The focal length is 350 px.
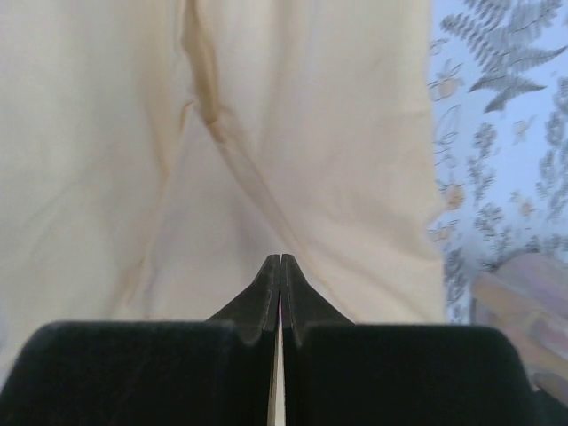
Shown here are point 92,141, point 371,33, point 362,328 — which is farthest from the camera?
point 371,33

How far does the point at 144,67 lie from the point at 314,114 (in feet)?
0.292

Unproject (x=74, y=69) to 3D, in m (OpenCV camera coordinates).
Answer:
(-0.096, -0.067, 0.157)

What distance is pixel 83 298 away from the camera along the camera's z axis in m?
0.184

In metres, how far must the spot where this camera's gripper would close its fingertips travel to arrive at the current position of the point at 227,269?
0.063

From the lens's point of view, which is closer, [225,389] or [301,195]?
[225,389]

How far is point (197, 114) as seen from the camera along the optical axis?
169 millimetres

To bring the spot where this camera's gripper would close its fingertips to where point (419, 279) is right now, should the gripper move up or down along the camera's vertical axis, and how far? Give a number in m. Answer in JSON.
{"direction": "down", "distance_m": 0.025}

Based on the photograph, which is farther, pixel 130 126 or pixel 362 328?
pixel 130 126

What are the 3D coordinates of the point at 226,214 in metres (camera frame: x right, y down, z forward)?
(-0.032, -0.001, 0.192)

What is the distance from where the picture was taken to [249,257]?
20.4 centimetres

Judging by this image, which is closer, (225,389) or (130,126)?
(225,389)

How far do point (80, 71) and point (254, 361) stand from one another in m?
0.168

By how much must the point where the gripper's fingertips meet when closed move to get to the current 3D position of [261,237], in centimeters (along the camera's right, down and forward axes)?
(-1.2, -0.7, 5.3)

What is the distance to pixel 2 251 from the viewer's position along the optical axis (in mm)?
171

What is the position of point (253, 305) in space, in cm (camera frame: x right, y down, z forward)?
(-0.8, 2.3, 8.9)

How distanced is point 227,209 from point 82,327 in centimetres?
15.9

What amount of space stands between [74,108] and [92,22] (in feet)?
0.128

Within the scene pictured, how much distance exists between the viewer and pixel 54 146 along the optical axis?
164mm

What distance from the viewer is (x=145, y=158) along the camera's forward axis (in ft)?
0.571

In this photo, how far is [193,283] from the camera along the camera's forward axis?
0.653ft

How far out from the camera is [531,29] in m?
0.217

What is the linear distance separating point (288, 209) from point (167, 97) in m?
0.087

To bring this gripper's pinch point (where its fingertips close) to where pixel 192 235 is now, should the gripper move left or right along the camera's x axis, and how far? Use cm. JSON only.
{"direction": "left", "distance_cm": 4.9}

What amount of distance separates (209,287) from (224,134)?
87mm

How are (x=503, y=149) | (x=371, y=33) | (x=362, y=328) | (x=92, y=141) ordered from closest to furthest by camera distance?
(x=362, y=328) < (x=92, y=141) < (x=371, y=33) < (x=503, y=149)

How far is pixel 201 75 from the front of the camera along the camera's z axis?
0.562ft
